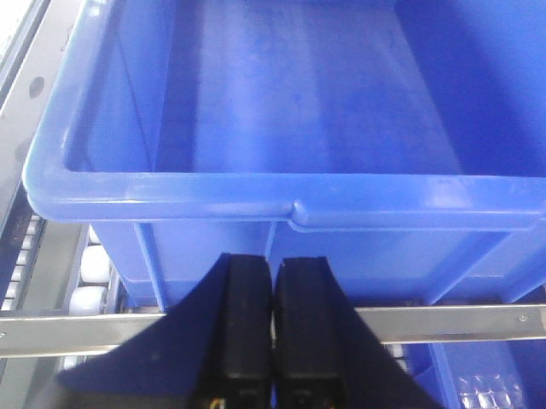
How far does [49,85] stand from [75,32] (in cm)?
22.6

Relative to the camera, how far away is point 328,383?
74mm

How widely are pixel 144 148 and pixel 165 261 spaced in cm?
13.3

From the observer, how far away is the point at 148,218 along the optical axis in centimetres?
18.7

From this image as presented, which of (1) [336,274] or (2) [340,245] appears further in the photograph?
(1) [336,274]

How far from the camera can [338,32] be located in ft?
1.856

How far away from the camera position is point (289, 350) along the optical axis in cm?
8.1

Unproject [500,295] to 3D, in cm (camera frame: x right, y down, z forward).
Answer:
(19.2, 8.9, 34.3)

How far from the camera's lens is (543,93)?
32.6 cm

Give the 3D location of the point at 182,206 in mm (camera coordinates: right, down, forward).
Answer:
(-35, 9, 185)

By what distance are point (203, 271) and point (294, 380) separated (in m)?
0.199

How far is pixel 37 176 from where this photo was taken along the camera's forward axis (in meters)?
0.183

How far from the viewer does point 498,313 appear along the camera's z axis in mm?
341

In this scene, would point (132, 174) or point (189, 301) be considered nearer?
point (189, 301)

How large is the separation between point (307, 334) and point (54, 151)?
155mm

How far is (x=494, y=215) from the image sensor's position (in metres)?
0.197

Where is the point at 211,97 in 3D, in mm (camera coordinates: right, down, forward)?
(-57, -97, 465)

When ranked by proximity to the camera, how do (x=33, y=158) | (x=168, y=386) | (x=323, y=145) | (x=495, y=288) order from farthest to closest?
(x=323, y=145) → (x=495, y=288) → (x=33, y=158) → (x=168, y=386)

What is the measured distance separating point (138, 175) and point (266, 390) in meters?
0.130

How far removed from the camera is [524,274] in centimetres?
31.4

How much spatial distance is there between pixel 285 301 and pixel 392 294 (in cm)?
24.9

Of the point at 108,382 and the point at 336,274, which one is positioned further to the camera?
the point at 336,274

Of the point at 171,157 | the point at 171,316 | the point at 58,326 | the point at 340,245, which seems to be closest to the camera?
the point at 171,316
